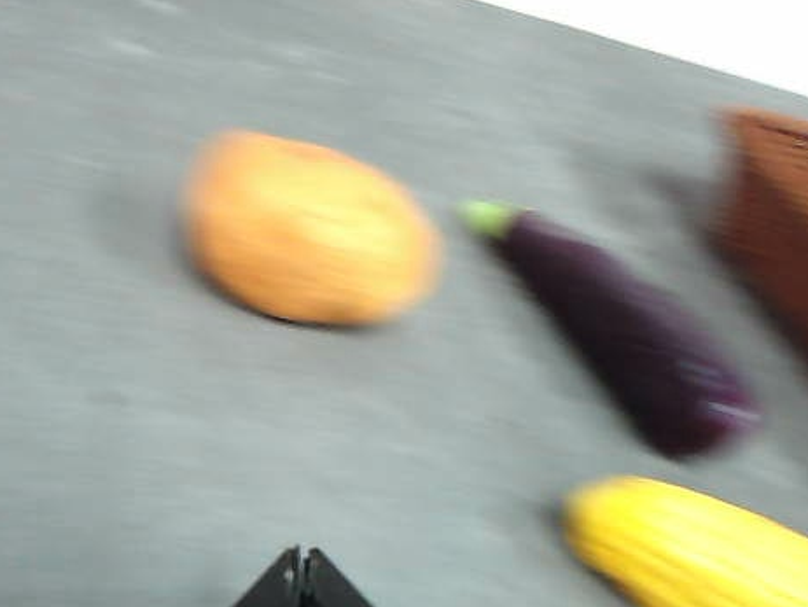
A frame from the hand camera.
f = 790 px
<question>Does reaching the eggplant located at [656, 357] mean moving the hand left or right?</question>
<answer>right</answer>
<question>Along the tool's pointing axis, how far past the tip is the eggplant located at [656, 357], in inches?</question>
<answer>7.1 inches</answer>
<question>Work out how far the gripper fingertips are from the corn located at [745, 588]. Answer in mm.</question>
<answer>160 millimeters</answer>
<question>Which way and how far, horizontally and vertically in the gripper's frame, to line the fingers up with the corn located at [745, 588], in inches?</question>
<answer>5.0 inches to the right; 2.1 inches down</answer>
